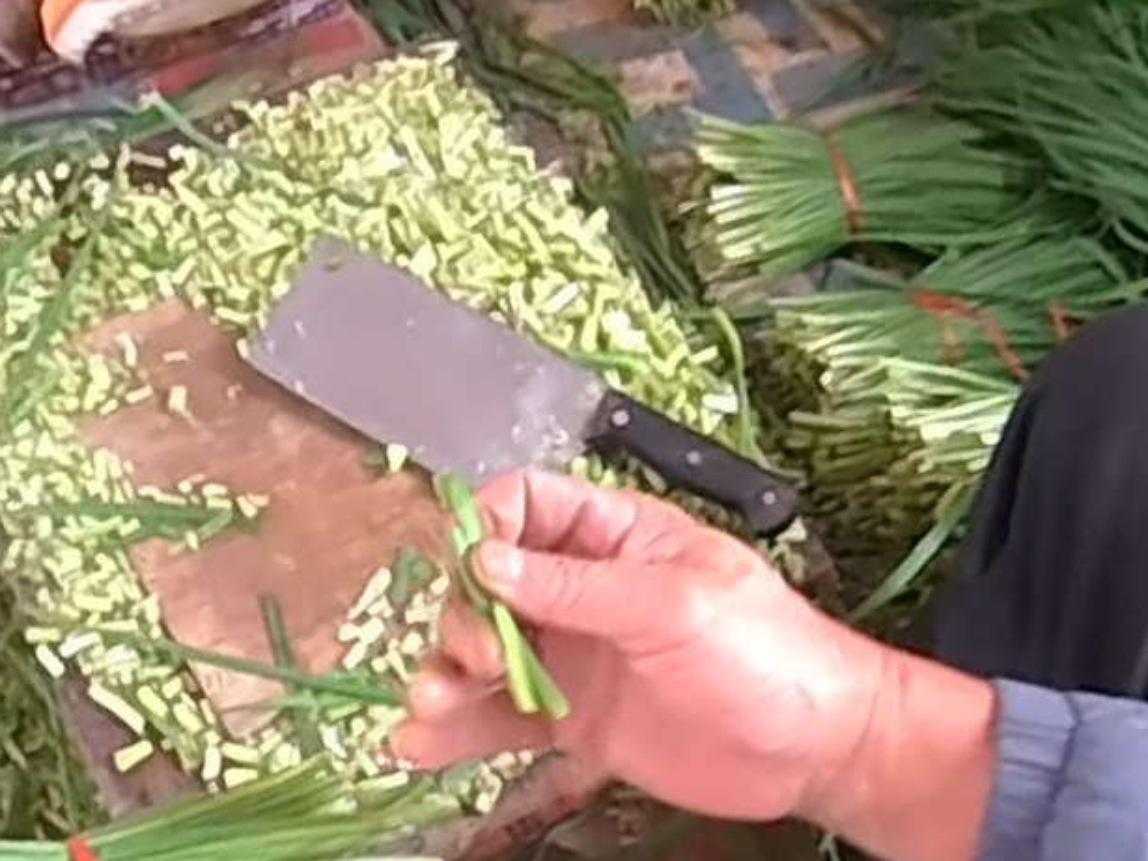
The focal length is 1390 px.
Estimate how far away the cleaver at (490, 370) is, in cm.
70.5
